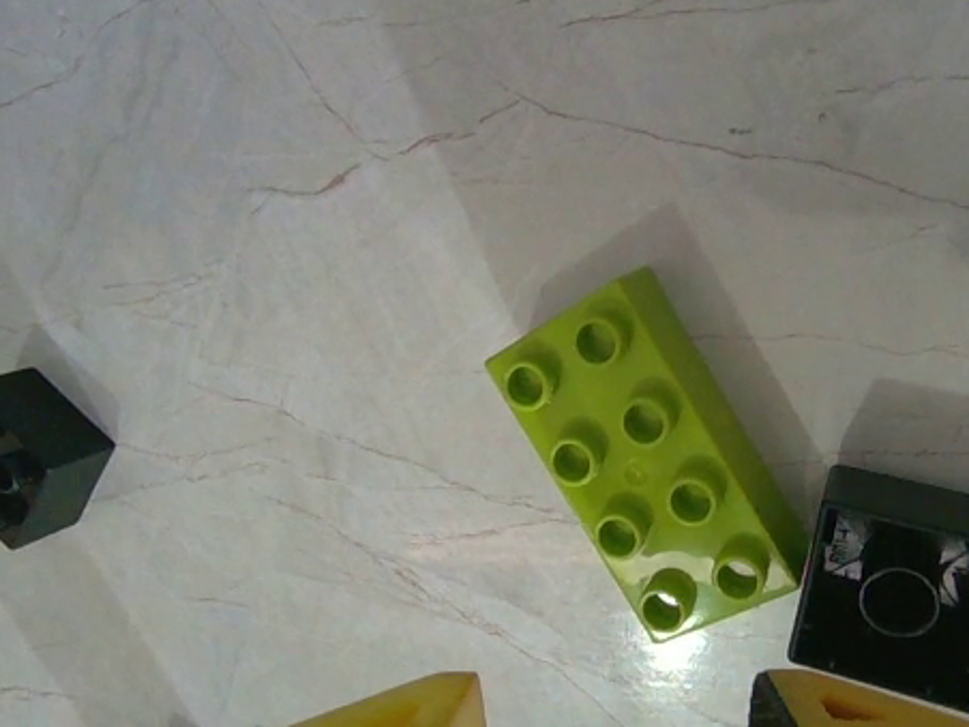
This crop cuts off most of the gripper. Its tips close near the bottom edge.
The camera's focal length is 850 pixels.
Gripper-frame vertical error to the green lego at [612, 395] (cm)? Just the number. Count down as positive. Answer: -0.7
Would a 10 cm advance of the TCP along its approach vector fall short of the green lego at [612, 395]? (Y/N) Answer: N
